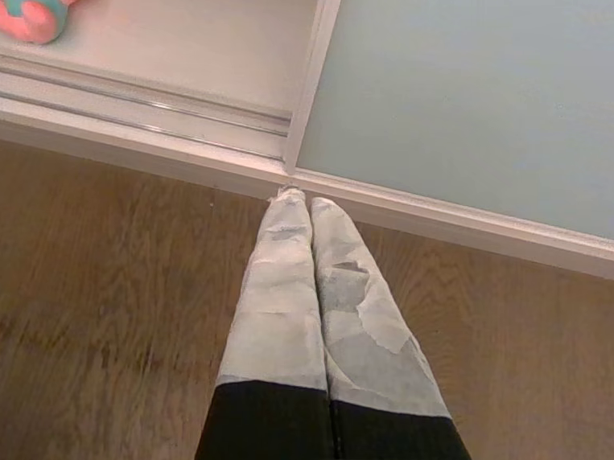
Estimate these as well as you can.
> Depth to pixel (x=113, y=356), please.
Around 627 mm
> What's nearer the camera in this picture, pixel (x=29, y=262) or pixel (x=366, y=10)?
Pixel (x=366, y=10)
> From where this photo was taken, how far away is pixel (x=443, y=217)?
Around 714 mm
> what is distance of pixel (x=12, y=25) to the camera
Around 647 mm
> Estimate how far from the lens pixel (x=490, y=59) is.
Around 481 mm
> So how far away from us is pixel (x=2, y=161) in this picture?
Around 702 mm
